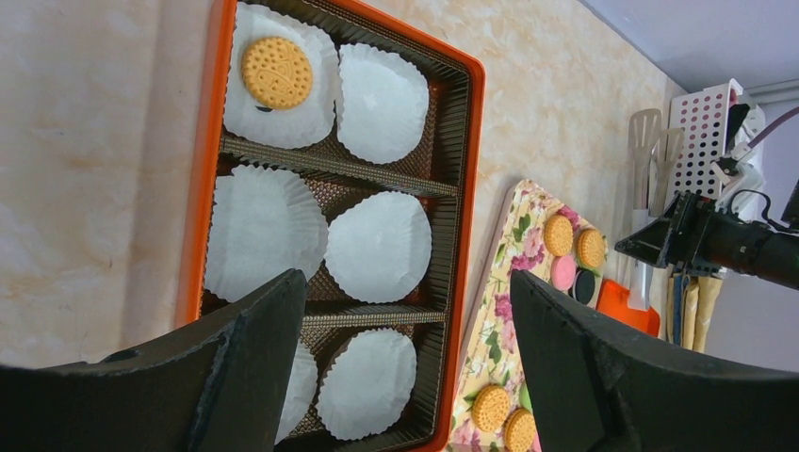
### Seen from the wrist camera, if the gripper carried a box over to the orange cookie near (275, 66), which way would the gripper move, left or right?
left

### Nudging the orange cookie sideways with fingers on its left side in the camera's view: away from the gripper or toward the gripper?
toward the gripper

